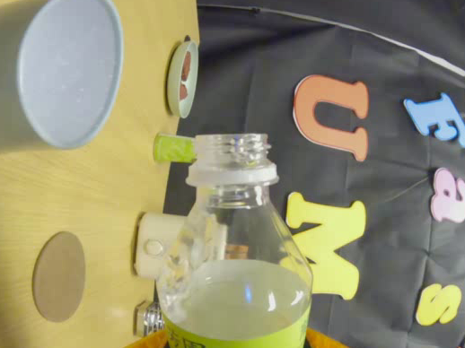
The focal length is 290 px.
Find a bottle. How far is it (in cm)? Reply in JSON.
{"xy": [236, 275], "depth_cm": 9.6}
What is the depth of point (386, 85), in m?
0.88
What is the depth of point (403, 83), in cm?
89.4
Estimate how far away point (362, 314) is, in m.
0.86
